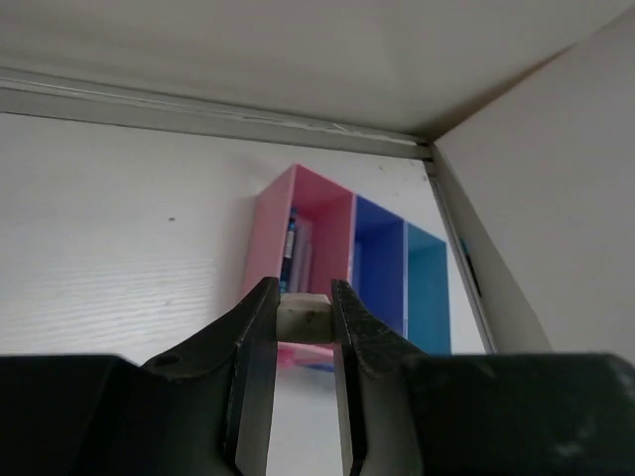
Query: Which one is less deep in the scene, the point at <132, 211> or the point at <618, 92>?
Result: the point at <132, 211>
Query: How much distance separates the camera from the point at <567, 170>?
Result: 52.9 cm
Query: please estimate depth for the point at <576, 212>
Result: 52.5 cm
